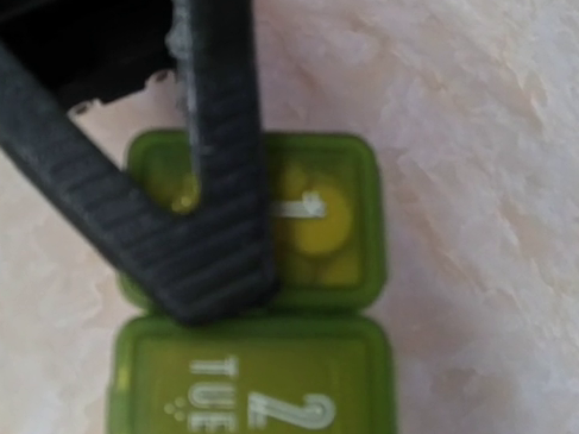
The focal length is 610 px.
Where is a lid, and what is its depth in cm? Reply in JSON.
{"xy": [250, 384], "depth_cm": 7.9}
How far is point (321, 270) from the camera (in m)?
0.086
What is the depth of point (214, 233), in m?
0.080
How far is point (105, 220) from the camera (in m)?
0.078
